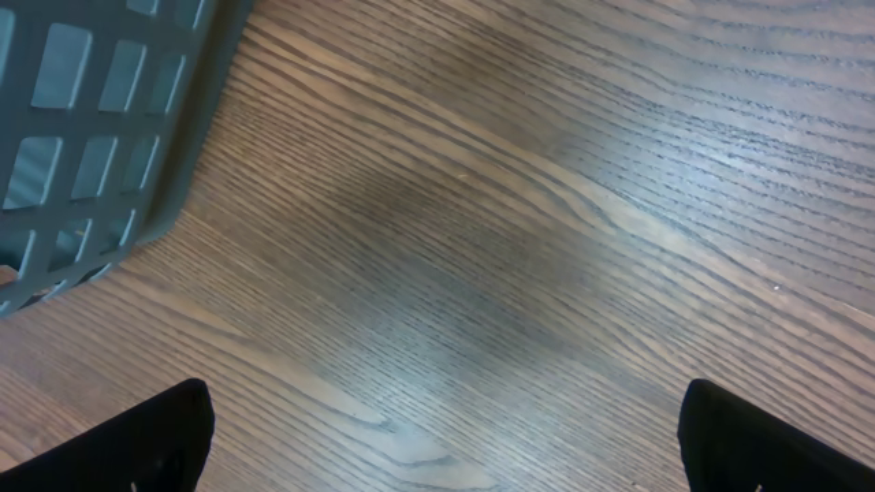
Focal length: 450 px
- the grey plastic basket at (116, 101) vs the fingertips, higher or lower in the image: Higher.
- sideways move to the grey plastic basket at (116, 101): Left by 4.7 inches.
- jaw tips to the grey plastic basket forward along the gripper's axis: 3.9 inches.
